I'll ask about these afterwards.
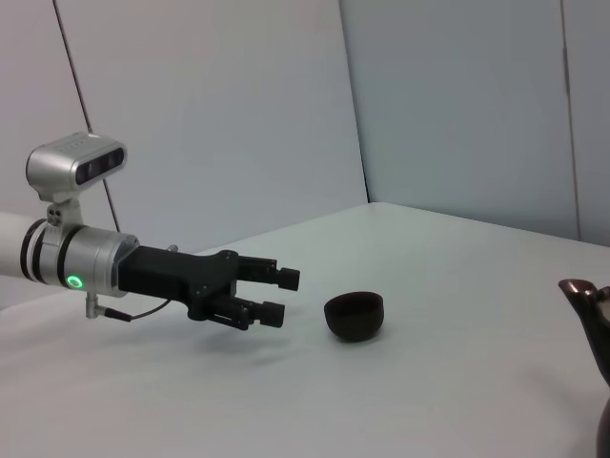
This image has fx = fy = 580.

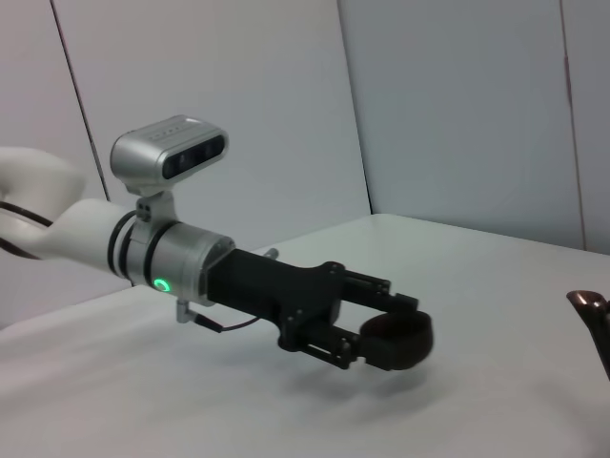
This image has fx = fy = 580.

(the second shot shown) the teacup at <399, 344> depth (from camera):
38.0 centimeters
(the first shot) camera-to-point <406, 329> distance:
48.9 centimeters
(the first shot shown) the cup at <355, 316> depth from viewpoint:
46.7 centimeters
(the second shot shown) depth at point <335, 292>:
40.0 centimeters
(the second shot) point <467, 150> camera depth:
75.6 centimeters
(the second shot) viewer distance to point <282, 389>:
44.9 centimeters
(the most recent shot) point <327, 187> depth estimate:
93.1 centimeters
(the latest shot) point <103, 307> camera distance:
75.0 centimeters
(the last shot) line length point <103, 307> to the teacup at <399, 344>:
49.4 centimeters
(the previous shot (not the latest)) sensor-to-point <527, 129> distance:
66.8 centimeters
